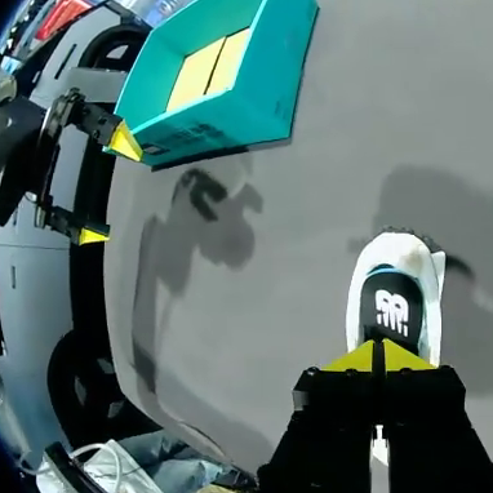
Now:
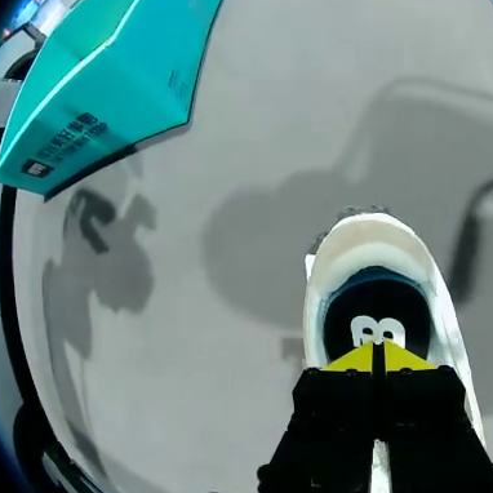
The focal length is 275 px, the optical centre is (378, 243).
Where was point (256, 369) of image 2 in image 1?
[315, 321]
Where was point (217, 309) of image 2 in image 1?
[298, 275]
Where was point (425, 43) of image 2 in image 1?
[479, 88]
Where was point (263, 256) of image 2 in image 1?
[337, 245]
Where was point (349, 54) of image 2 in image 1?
[416, 97]
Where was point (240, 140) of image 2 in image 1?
[329, 159]
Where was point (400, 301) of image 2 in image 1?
[406, 289]
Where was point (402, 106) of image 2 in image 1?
[451, 147]
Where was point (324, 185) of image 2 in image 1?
[386, 202]
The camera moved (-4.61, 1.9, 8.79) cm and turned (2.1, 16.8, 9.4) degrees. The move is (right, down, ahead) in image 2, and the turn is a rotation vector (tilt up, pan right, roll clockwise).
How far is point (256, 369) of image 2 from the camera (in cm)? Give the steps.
In image 1: (315, 321)
Lens distortion: too large to triangulate
Depth by eye ≈ 20.2 cm
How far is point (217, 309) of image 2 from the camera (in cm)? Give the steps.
In image 1: (298, 275)
Lens distortion: too large to triangulate
Depth by eye ≈ 20.3 cm
